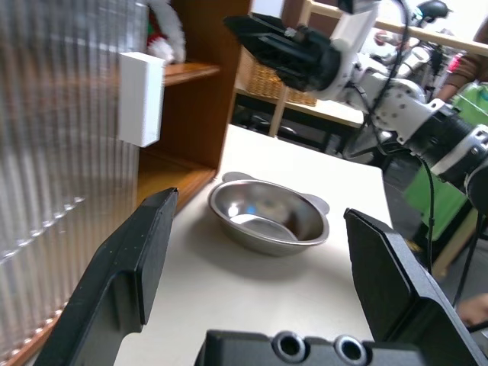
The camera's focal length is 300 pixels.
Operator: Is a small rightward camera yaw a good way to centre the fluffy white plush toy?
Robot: no
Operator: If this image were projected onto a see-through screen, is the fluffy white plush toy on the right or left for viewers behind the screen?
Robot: right
